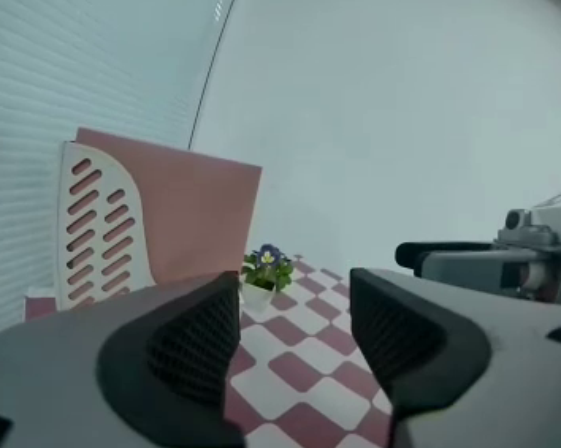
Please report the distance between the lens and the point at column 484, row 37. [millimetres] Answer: 688 mm
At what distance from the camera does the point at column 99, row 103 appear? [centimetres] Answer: 39.8 cm
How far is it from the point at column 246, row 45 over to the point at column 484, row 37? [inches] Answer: 46.1 in
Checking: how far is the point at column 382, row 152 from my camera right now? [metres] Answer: 0.840 m
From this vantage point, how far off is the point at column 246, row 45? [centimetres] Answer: 81.7 cm
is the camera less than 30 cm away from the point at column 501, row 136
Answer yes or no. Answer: No
